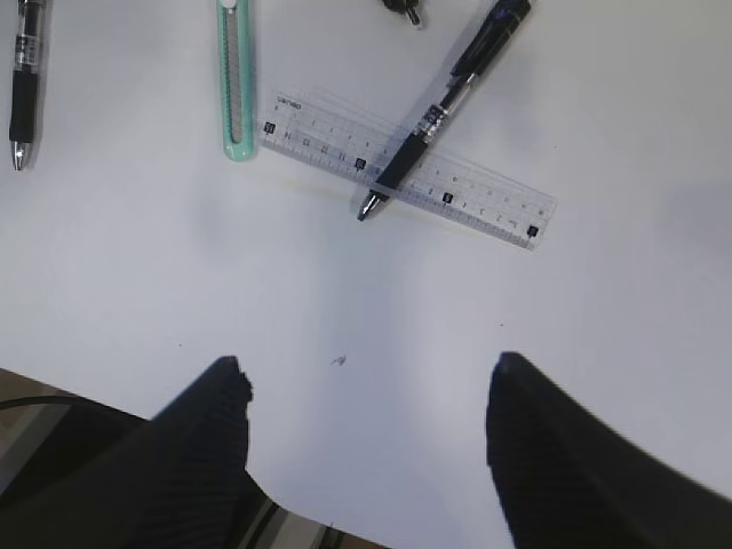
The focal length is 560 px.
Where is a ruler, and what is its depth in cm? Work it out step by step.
Location: (321, 132)
Edge pixels: (266, 108), (548, 221)
Size in pixels = √((548 − 266)² + (221 − 108)²) = 304 px
Actual size ≈ 15.9 cm
Distance from the camera = focal length × actual size ÷ size in pixels = 560 × 15.9 ÷ 304 = 29.3 cm
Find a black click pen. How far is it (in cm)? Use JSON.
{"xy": [407, 153], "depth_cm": 29.5}
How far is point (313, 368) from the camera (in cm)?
32.3
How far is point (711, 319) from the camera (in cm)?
30.2
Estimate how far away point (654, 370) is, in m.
0.307
